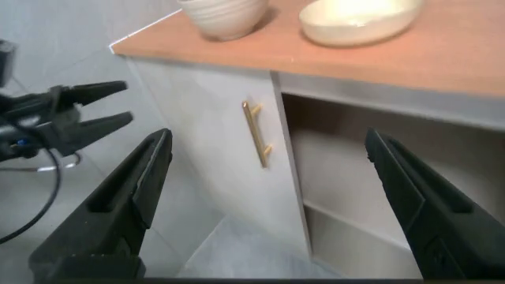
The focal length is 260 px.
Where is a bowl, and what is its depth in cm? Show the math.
Location: (332, 26)
Edge pixels: (301, 23), (410, 23)
Size in the image = 410 - 301 = 109 px
Actual size ≈ 11.7 cm
Depth = focal length * actual size / size in the image = 260 * 11.7 / 109 = 27.9 cm
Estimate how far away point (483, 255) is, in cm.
6.2
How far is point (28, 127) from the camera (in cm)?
30.1
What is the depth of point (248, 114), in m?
0.41
